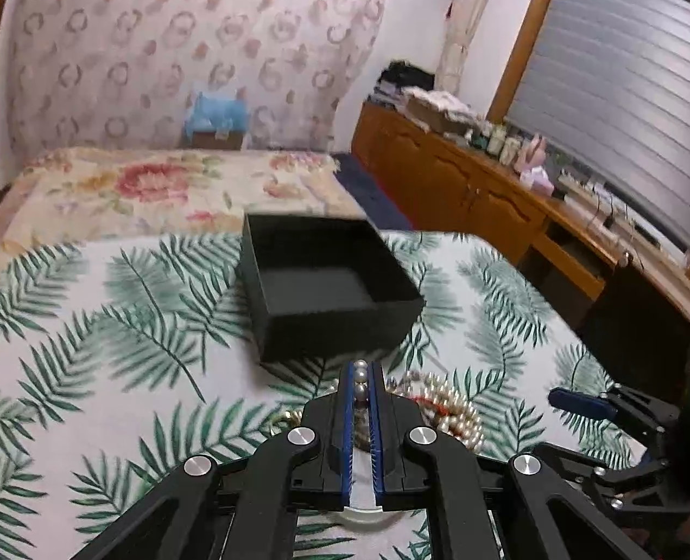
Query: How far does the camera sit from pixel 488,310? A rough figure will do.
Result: about 0.4m
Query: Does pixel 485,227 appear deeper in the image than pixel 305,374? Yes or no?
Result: yes
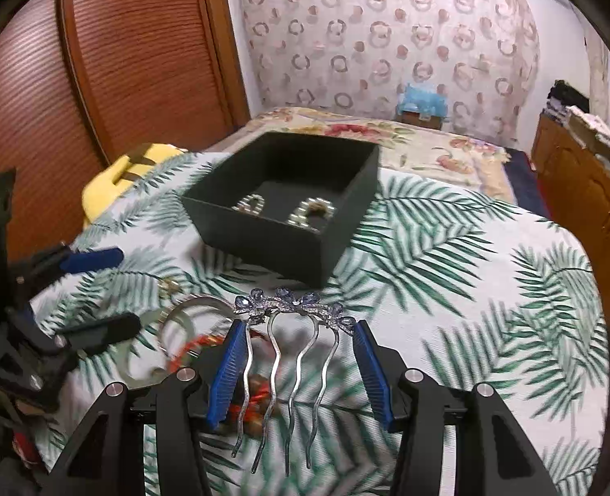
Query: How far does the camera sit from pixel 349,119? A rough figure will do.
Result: about 1.2m
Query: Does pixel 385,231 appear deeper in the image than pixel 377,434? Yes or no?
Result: yes
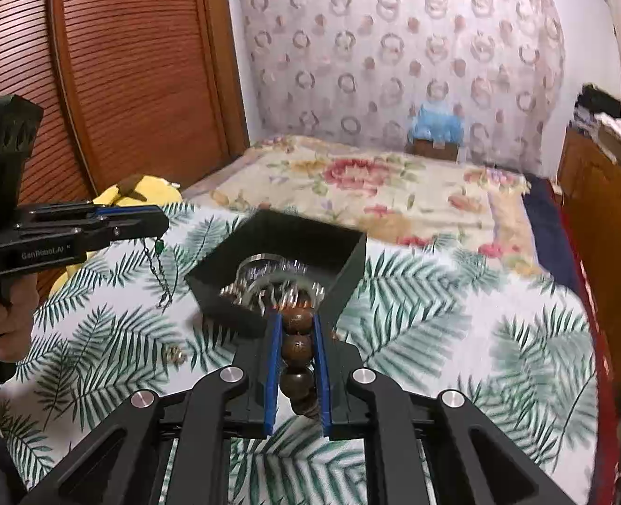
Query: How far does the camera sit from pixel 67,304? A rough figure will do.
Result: about 0.3m
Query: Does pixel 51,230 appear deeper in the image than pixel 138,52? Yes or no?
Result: no
